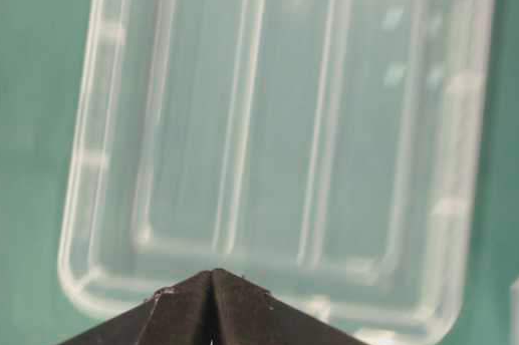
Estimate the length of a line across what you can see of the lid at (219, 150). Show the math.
True size ≈ 19.8 cm
Edge pixels: (75, 134), (473, 179)
Apparent size = sqrt((473 - 75)^2 + (179 - 134)^2) = 401 px
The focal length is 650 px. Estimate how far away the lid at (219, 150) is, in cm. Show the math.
Distance from the camera = focal length * true size / apparent size = 650 * 19.8 / 401 = 32.1 cm
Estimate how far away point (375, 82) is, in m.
0.329
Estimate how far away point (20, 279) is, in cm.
31.3
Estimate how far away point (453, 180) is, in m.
0.325
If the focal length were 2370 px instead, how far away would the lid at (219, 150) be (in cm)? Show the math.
Distance from the camera = focal length * true size / apparent size = 2370 * 19.8 / 401 = 117.0 cm
